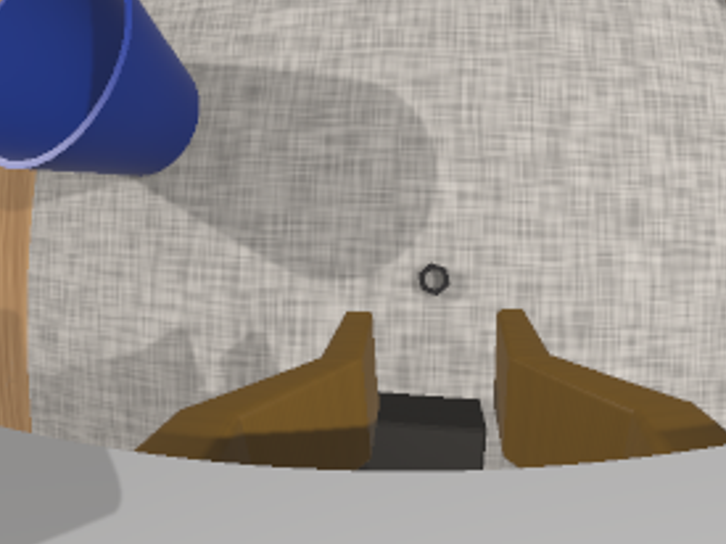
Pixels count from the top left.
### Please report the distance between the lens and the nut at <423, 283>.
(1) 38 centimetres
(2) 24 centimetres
(2)

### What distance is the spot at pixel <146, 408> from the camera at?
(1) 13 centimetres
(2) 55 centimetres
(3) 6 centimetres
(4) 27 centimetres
(4)

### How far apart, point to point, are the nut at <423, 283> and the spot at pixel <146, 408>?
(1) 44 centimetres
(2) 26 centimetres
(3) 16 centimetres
(3)

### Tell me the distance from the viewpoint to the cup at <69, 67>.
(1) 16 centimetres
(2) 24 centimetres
(2)

